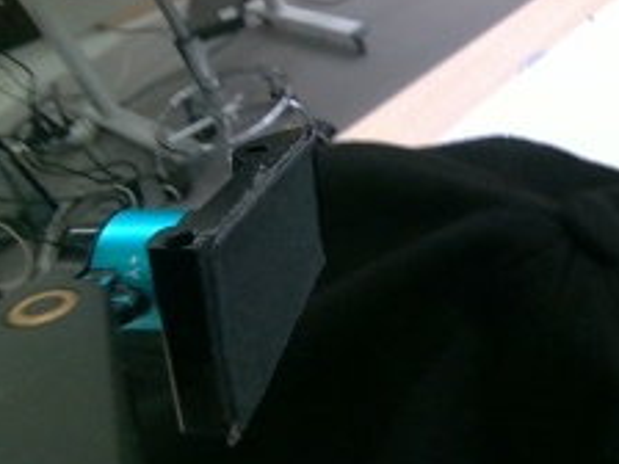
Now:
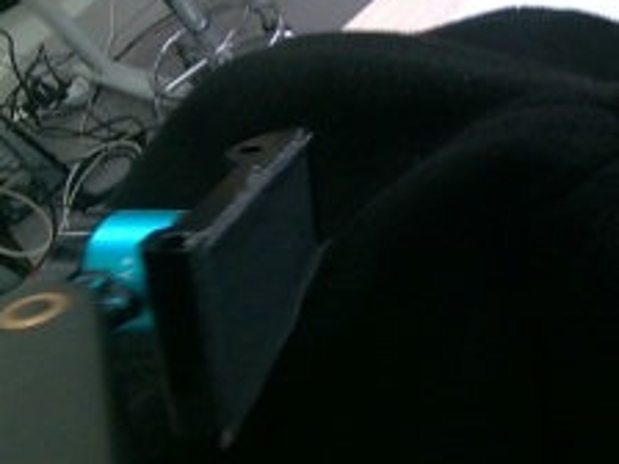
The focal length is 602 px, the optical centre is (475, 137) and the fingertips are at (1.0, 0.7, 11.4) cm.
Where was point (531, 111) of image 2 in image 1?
[504, 213]
